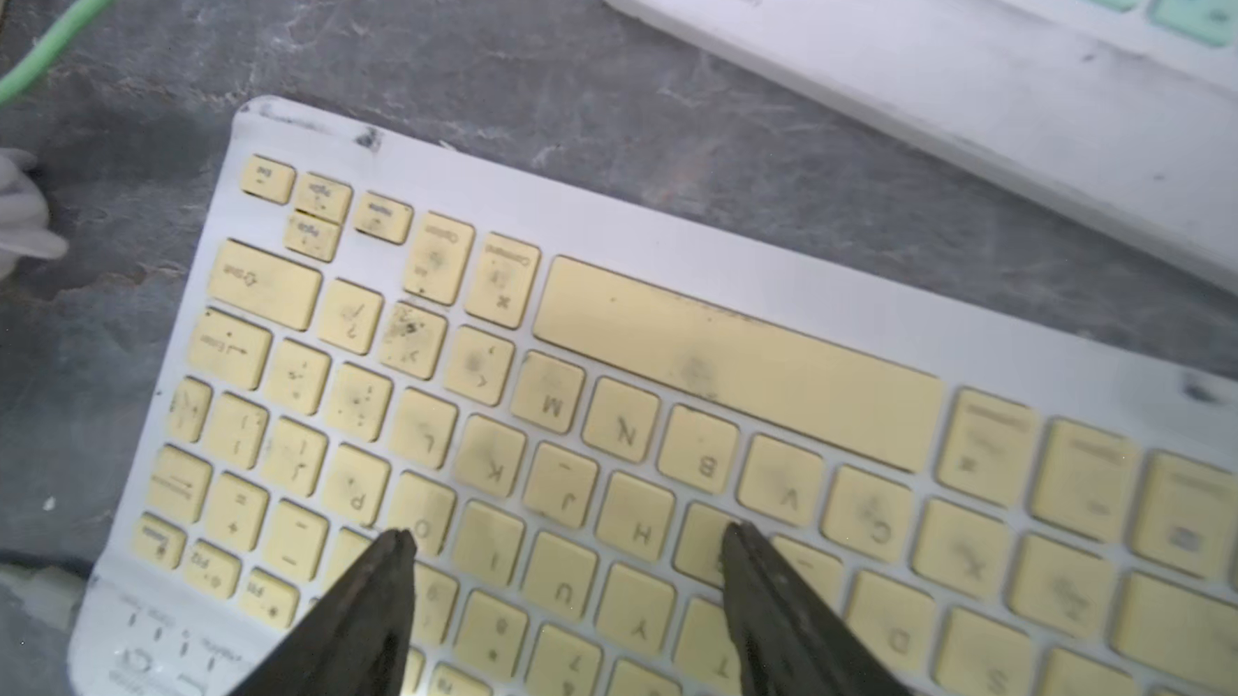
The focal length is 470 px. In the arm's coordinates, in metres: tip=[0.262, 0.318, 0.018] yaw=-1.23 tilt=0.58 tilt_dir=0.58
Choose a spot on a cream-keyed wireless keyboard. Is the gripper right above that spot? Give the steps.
Cream-keyed wireless keyboard: pixel (711, 332)
Spot straight below the gripper: (578, 536)
Error right in the picture ≈ 0.029 m
Error up in the picture ≈ 0.042 m
Picture right, in the arm's axes = (cos(yaw), sin(yaw)) = (cos(-1.23), sin(-1.23)) = (0.334, -0.942)
Picture up, in the arm's axes = (-sin(yaw), cos(yaw)) = (0.942, 0.334)
Move = error right · picture right + error up · picture up = 0.029 · (0.334, -0.942) + 0.042 · (0.942, 0.334) = (0.049, -0.013) m
New position = tip + move = (0.262, 0.318) + (0.049, -0.013) = (0.311, 0.305) m
Distance to move = √(0.049² + (-0.013)²) = 0.051 m
Lined up (within 0.02 m)? 0.051 ≥ 0.02, so no
